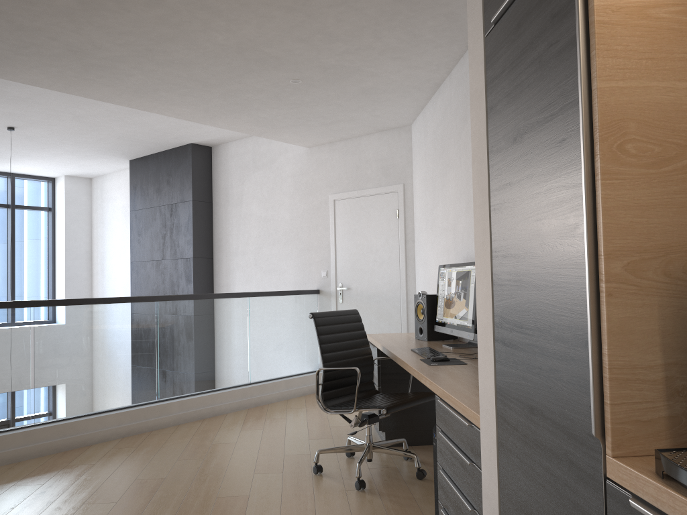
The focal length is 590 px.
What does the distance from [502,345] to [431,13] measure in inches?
93.7

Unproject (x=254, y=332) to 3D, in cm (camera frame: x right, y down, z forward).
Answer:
(-88, 74, 587)

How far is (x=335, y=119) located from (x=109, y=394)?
3.08 m

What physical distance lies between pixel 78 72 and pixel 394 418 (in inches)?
130

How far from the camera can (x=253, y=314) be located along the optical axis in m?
5.87

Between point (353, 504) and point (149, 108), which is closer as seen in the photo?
point (353, 504)

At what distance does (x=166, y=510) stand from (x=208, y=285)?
4.77m

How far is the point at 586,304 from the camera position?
46.5 inches

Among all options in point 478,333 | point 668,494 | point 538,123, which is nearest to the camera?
point 668,494

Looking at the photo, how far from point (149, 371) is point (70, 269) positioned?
5483mm

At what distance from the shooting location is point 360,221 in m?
6.22

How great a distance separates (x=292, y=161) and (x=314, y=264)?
1237mm

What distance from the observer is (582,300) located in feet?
3.93

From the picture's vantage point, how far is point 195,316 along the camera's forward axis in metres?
5.34

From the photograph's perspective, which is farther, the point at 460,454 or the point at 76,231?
the point at 76,231

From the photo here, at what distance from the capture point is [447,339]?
4.23 m

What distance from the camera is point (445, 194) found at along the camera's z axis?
4575mm

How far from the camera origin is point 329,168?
6.52 metres

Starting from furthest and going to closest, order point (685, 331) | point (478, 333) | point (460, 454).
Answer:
point (460, 454) > point (478, 333) > point (685, 331)

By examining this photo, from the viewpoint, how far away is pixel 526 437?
150 centimetres

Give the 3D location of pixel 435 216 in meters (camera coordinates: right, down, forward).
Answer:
(0.76, -0.34, 4.91)

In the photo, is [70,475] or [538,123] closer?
[538,123]

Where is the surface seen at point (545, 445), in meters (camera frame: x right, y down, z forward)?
(0.47, 0.44, 1.39)
